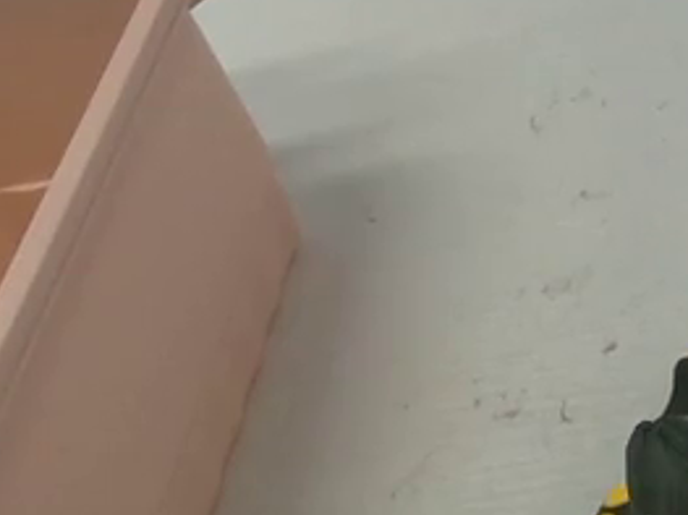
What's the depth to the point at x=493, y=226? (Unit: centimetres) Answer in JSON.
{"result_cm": 45.1}
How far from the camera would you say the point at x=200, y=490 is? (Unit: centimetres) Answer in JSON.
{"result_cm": 40.8}
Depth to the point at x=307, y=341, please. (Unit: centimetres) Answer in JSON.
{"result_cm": 45.6}
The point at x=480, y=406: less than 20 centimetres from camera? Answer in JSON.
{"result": false}
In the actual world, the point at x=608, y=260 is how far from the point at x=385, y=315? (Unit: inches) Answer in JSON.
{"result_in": 3.5}
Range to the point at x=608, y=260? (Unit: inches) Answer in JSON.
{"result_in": 16.4}
